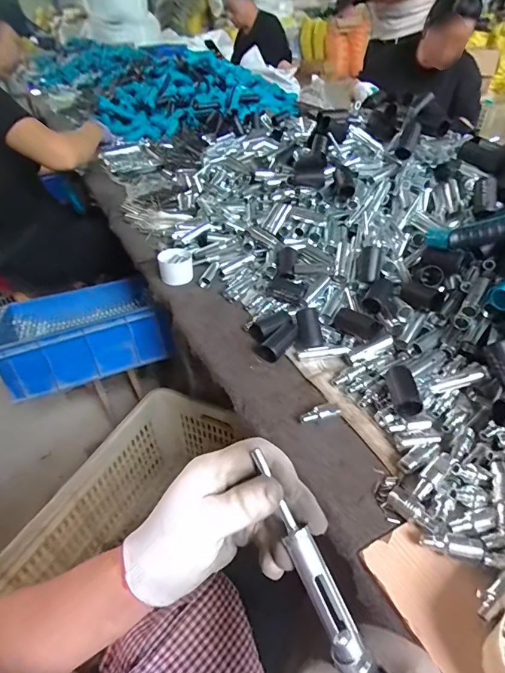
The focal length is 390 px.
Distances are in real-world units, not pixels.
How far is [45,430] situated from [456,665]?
1.16m

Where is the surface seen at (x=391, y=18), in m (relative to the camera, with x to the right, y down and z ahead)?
(0.760, -1.737, 2.156)

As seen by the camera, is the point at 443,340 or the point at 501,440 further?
the point at 443,340

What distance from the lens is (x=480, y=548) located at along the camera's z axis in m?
0.36

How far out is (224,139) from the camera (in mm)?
1419

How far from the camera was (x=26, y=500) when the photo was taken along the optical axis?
114.8cm

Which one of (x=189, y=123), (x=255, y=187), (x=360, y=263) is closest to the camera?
(x=360, y=263)

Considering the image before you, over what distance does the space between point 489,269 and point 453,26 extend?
5.033ft

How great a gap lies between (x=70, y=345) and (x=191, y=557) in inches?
28.01

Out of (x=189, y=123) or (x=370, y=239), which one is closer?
(x=370, y=239)

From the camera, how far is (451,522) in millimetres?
390

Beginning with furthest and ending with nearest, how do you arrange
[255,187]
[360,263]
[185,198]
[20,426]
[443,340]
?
[20,426] → [185,198] → [255,187] → [360,263] → [443,340]

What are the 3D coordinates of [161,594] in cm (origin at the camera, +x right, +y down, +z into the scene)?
(-6.0, 17.1, 26.2)

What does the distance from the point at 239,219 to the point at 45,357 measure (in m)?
0.53

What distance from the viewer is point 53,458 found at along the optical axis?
3.846 ft

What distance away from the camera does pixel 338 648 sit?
0.781 feet

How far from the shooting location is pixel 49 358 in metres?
0.86

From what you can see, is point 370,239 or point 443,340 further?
point 370,239

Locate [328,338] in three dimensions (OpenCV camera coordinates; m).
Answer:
(0.120, 0.003, 0.628)

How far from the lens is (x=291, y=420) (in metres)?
0.51

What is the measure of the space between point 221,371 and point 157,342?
0.38 metres

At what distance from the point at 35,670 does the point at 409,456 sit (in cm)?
38.8

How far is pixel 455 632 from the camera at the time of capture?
33.3cm
